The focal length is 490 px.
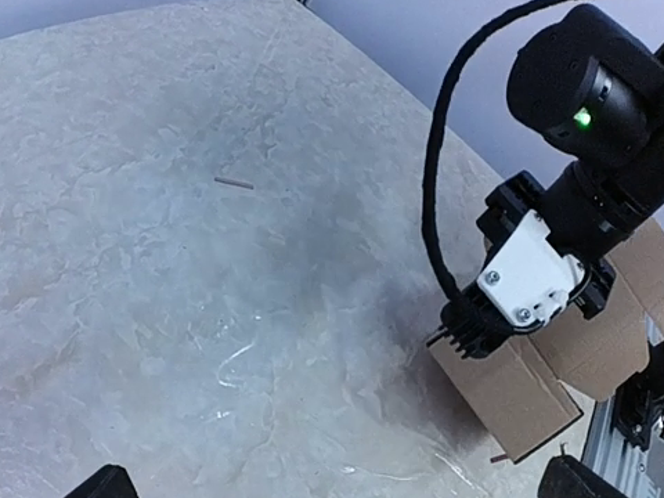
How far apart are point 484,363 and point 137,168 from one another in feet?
1.006

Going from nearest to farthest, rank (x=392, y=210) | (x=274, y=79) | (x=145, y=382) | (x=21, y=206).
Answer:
(x=145, y=382)
(x=21, y=206)
(x=392, y=210)
(x=274, y=79)

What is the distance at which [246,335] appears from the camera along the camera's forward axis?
0.337 m

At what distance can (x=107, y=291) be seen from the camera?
30.5cm

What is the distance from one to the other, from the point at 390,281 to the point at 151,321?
216 millimetres

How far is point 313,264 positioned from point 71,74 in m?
0.295

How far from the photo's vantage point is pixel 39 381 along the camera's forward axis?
0.249 metres

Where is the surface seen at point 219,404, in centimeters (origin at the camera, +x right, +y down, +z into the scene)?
(-7.2, 10.0, 29.7)

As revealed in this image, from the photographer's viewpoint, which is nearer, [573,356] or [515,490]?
[573,356]

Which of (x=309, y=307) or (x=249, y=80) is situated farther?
(x=249, y=80)

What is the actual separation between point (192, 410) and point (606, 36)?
0.993 feet

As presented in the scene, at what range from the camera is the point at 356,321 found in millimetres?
391

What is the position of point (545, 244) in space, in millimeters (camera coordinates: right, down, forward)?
(121, -3, 259)

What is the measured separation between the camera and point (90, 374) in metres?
0.268

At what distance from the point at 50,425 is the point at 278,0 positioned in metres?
0.667

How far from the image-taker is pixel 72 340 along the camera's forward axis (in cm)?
27.3

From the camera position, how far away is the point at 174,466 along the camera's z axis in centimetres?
26.0

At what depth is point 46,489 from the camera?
0.215 meters

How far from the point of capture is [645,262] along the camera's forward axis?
335 mm

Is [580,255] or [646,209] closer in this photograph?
[646,209]

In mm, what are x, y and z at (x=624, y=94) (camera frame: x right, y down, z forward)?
(134, -71, 188)

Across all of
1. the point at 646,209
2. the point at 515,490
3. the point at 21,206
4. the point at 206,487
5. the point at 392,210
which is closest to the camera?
the point at 646,209

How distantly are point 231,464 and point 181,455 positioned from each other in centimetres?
3.2
